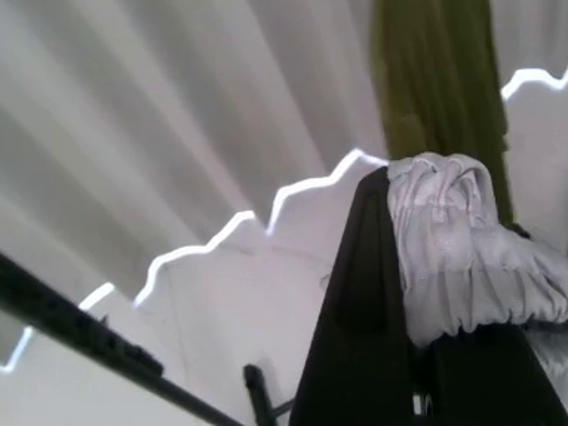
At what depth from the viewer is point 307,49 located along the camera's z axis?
1.120 metres

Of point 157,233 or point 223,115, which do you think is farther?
point 157,233

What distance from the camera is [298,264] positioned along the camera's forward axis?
1296mm

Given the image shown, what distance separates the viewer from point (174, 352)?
4.153 ft

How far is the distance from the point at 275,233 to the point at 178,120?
16.41 inches

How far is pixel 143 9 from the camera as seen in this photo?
0.968 metres

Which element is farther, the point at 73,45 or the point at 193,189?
the point at 193,189

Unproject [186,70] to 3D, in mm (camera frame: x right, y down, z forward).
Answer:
(-207, -309, 1076)

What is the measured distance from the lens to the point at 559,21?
123.2 centimetres

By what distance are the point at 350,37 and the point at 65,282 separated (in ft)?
3.180

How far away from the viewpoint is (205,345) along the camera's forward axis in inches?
49.17

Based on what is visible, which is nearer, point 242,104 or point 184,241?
point 242,104

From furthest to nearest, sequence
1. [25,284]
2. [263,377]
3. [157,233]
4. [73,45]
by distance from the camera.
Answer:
[157,233] > [263,377] > [73,45] > [25,284]

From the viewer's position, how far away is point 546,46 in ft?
4.296

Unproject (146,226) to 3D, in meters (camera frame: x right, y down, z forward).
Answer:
(-0.359, 0.034, 1.354)

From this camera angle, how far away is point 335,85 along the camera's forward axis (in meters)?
1.216

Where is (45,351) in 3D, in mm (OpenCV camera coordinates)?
(-632, 370, 1415)

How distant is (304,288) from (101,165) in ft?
1.852

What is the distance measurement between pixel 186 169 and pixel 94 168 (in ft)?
0.672

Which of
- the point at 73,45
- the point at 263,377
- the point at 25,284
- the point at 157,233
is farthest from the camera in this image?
the point at 157,233

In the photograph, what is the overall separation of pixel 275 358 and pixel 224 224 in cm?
43.3

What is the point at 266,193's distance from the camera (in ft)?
4.539

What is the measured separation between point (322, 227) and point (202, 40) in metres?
0.575
